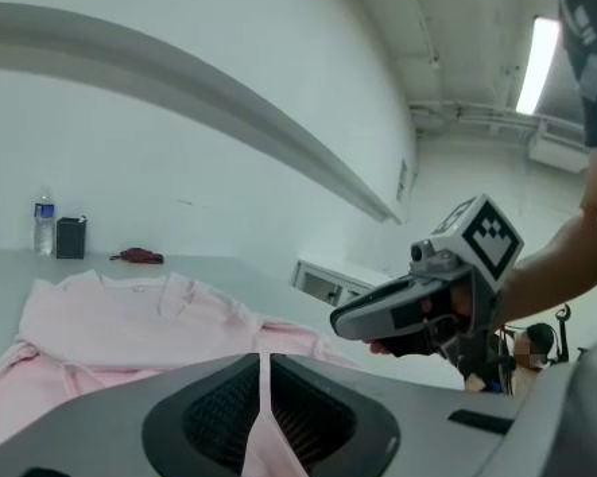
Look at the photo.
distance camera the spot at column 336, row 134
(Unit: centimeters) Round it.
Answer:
Around 119 cm.
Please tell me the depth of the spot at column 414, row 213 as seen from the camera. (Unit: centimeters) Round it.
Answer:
About 314 cm.
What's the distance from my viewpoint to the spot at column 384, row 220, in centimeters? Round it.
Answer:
The depth is 272 cm.
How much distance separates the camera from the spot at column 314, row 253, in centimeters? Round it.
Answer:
Depth: 158 cm.
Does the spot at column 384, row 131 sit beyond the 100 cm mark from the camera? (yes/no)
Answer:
yes
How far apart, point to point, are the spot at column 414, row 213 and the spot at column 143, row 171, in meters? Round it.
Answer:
I get 3.50 m.
